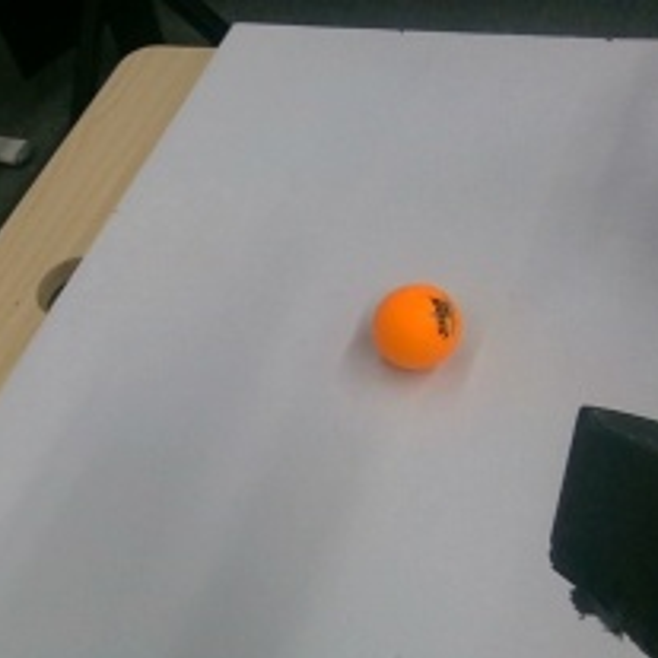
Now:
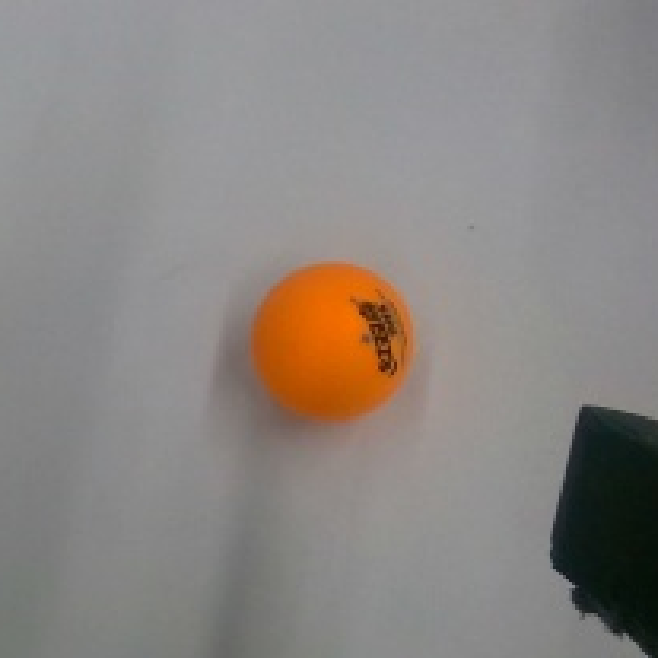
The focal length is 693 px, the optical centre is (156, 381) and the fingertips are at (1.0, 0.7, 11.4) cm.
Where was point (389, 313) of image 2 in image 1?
[447, 305]
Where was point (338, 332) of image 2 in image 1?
[418, 311]
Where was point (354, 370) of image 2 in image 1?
[424, 332]
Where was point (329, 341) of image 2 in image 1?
[413, 314]
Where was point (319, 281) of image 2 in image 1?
[412, 290]
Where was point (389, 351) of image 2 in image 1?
[444, 323]
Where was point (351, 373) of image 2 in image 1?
[423, 335]
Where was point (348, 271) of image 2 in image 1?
[428, 287]
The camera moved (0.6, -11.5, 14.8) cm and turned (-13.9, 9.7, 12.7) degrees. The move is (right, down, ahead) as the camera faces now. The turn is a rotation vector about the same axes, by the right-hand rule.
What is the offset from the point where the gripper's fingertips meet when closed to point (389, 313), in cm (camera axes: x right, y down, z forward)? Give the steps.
Same point in image 1: (447, 305)
Lens distortion: small
Without the rotation = (447, 305) rotated by (13.9, -9.7, -12.7) degrees = (290, 85)
Parallax in y = 85 − 313 = -228 px
Pixels from centre = 85 − 381 = -296 px
Depth = (focal length × move down − pixels from centre × move ahead) ÷ parallax = (693 × (-11.5) − (-296) × 14.8) ÷ (-228) = (-7969.5 − (-4380.8)) ÷ (-228) = -3588.7 ÷ (-228) = 15.7 cm
Right of the camera = (x − centre x) × depth ÷ focal length = (389 − 156) × 15.7 ÷ 693 = 5.3 cm
Down from the camera = (y − centre y) × depth ÷ focal length = (313 − 381) × 15.7 ÷ 693 = -1.5 cm
From the fingertips = (right, down, depth) − fingertips = (5.3, -1.5, 15.7) − (1.0, 0.7, 11.4) = (4.3, -2.2, 4.3) cm
Between the fingers? no
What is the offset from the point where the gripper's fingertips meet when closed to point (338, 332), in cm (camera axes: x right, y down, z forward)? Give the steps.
Same point in image 1: (418, 311)
Lens distortion: small
Without the rotation = (418, 311) rotated by (13.9, -9.7, -12.7) degrees = (263, 96)
Parallax in y = 96 − 332 = -236 px
Pixels from centre = 96 − 381 = -285 px
Depth = (focal length × move down − pixels from centre × move ahead) ÷ parallax = (693 × (-11.5) − (-285) × 14.8) ÷ (-236) = (-7969.5 − (-4218)) ÷ (-236) = -3751.5 ÷ (-236) = 15.9 cm
Right of the camera = (x − centre x) × depth ÷ focal length = (338 − 156) × 15.9 ÷ 693 = 4.2 cm
Down from the camera = (y − centre y) × depth ÷ focal length = (332 − 381) × 15.9 ÷ 693 = -1.1 cm
From the fingertips = (right, down, depth) − fingertips = (4.2, -1.1, 15.9) − (1.0, 0.7, 11.4) = (3.2, -1.8, 4.5) cm
Between the fingers? no
